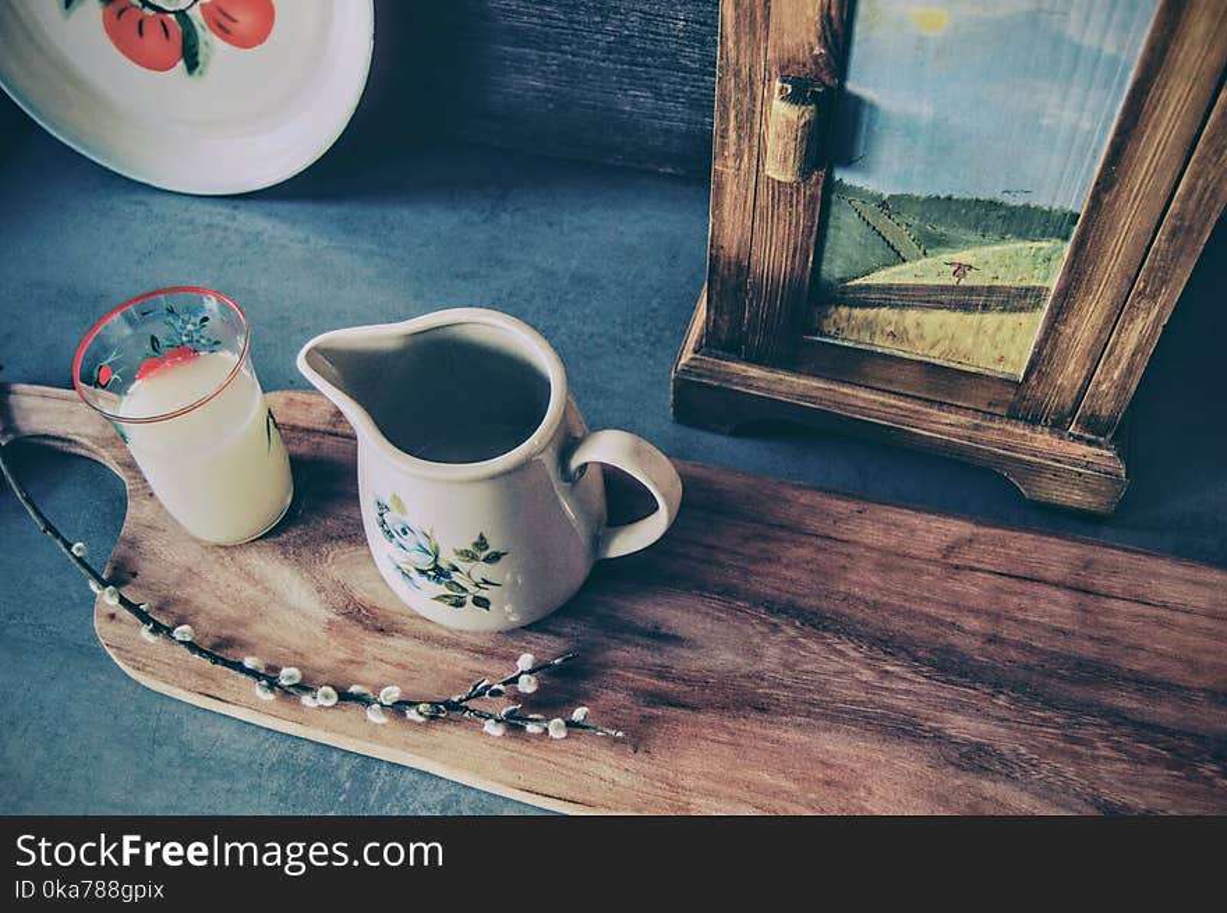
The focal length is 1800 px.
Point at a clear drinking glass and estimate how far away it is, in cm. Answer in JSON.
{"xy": [190, 410], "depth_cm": 59.9}
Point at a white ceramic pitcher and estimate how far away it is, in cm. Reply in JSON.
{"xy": [480, 464], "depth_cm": 54.9}
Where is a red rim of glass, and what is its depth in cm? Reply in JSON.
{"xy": [134, 304], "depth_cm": 62.8}
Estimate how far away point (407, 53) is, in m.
0.823
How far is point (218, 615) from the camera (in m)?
0.632
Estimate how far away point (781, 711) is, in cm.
60.2
